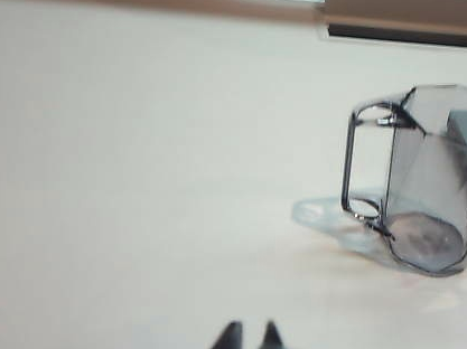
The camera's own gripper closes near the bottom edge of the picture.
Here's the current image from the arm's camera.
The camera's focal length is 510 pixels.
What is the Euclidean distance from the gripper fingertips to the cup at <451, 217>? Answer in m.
0.220 m
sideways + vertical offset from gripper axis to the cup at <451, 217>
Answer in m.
right by 0.093 m, down by 0.103 m
